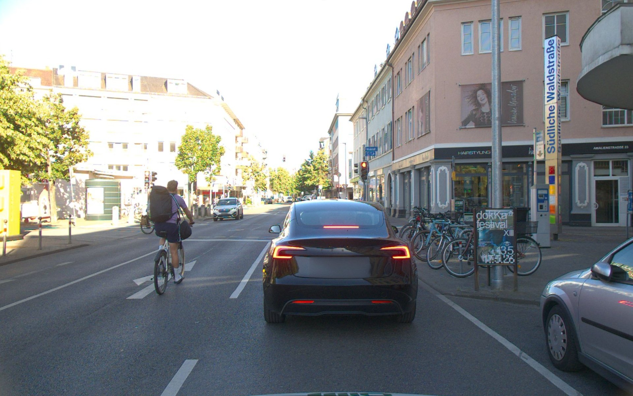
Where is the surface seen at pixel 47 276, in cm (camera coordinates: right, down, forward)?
(-568, 161, 1103)

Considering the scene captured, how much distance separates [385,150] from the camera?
4284cm

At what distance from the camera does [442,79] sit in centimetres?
2732

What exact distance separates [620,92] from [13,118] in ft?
68.4

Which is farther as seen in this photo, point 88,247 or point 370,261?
point 88,247

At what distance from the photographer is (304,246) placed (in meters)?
5.70

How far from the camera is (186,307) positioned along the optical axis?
24.2 feet

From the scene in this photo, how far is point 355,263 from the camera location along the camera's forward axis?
5.75 meters

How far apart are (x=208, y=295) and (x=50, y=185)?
117 ft

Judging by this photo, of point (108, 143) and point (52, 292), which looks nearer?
point (52, 292)

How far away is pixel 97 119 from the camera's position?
77.6 metres

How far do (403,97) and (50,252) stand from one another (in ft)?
82.9

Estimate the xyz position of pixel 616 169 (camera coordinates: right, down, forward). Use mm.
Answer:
(13933, -1130, 25159)

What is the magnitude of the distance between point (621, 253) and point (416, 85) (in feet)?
94.5

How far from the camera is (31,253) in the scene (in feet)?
51.3

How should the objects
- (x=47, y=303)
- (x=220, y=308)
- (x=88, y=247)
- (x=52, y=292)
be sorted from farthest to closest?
(x=88, y=247) → (x=52, y=292) → (x=47, y=303) → (x=220, y=308)

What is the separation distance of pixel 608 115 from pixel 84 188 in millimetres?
36717

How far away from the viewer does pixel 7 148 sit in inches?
798

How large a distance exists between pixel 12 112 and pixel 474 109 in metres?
20.4

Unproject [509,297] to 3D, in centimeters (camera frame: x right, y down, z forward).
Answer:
(280, 146, 793)

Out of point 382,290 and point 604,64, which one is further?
point 604,64

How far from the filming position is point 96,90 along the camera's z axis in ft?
256

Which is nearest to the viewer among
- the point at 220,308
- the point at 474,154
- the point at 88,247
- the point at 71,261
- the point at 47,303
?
the point at 220,308
